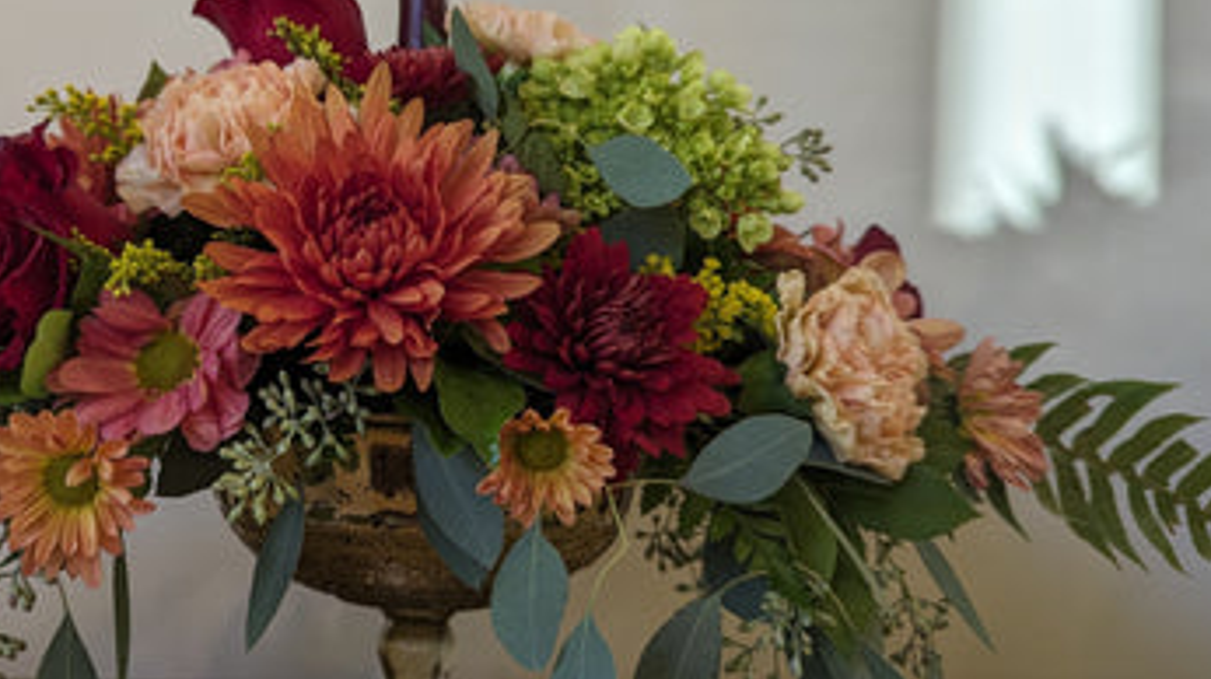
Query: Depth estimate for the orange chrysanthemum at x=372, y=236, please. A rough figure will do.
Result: roughly 85 centimeters
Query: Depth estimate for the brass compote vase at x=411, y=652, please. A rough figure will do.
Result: roughly 101 centimeters
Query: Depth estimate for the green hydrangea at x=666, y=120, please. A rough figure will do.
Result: roughly 92 centimeters
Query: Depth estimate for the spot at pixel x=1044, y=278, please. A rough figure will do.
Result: roughly 127 centimeters
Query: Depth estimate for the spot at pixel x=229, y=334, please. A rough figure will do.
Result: roughly 87 centimeters
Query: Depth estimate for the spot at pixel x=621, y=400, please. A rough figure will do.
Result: roughly 87 centimeters
